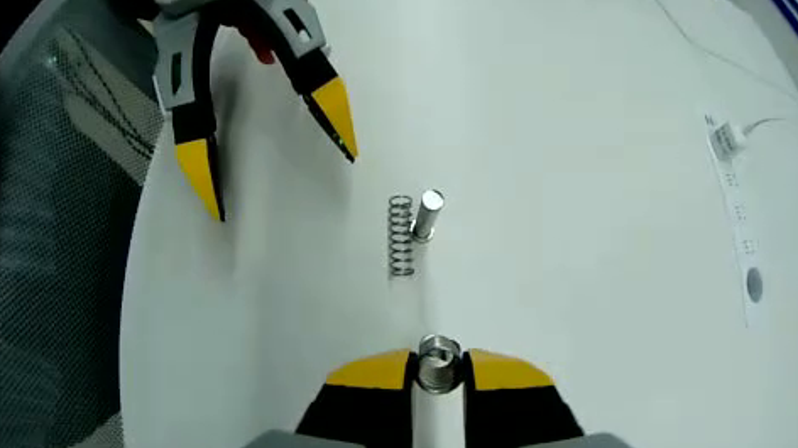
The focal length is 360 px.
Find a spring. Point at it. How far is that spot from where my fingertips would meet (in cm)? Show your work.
Where the fingertips would meet: pixel (450, 348), depth ≈ 12.5 cm
Spring: pixel (398, 227), depth ≈ 23.8 cm
Ahead = object depth − fingertip depth = 23.8 − 12.5 = 11.3 cm
Right of the fingertips ≈ -3.2 cm
Down from the fingertips ≈ -3.4 cm
Straight-line distance = √(ahead² + right² + down²) = √(11.3² + (-3.2)² + (-3.4)²) = 12.2 cm
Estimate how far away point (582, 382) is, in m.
0.21
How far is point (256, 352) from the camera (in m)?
0.19
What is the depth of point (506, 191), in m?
0.26
